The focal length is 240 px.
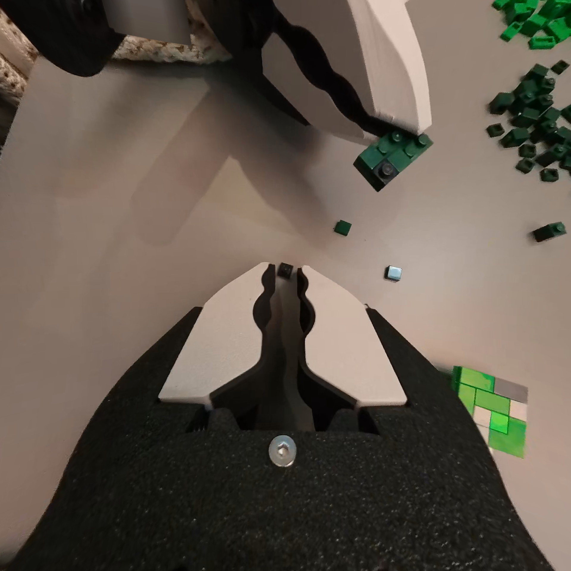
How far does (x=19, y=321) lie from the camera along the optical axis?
146 mm

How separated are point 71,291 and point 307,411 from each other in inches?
6.32

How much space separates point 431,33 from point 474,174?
4.98 inches

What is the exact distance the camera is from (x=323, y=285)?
10.8cm

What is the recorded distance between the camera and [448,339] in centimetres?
13.9

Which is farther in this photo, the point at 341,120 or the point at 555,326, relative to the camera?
the point at 555,326

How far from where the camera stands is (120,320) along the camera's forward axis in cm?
14.5

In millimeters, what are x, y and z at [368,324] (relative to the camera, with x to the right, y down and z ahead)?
(30, 14, 87)

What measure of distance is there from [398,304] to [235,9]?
173mm

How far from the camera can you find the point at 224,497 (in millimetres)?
43

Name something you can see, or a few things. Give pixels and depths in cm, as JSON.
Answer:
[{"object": "dark green brick", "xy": [549, 231], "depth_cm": 14.2}, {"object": "pale tile", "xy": [393, 273], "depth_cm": 14.4}, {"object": "dark green tile", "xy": [342, 227], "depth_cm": 15.1}, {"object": "green tiled build", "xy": [491, 407], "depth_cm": 11.6}]

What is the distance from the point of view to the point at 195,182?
0.539 feet

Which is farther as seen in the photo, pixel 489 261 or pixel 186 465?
pixel 489 261

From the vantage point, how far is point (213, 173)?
0.543 feet

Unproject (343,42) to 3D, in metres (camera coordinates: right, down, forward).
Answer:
(0.021, -0.087, 0.086)

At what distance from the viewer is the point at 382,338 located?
0.267 ft

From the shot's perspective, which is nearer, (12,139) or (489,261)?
(489,261)

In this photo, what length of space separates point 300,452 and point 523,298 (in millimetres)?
169
